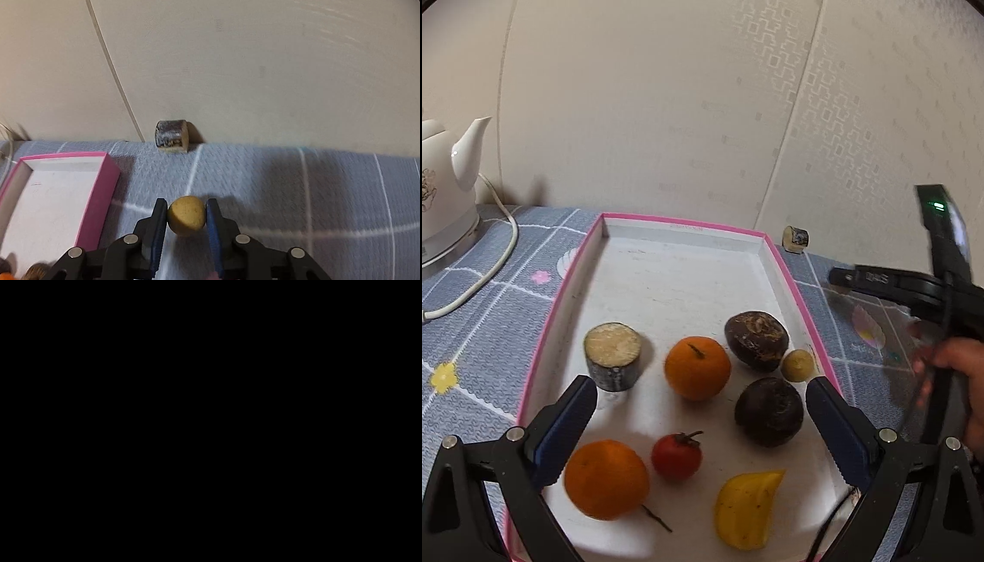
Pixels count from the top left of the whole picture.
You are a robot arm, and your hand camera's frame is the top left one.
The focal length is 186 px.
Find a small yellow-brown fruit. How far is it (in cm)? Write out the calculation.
Pixel: (187, 215)
Edges: (185, 195), (187, 236)
Size in the image = √((187 - 185)² + (236 - 195)²) = 41 px
Real size ≈ 2.5 cm
Distance = focal length · real size / size in the image = 186 · 2.5 / 41 = 11.3 cm
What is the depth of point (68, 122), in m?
0.247
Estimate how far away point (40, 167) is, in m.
0.220
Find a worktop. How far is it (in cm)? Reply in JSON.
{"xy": [325, 200], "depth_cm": 12.3}
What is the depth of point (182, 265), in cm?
11.8
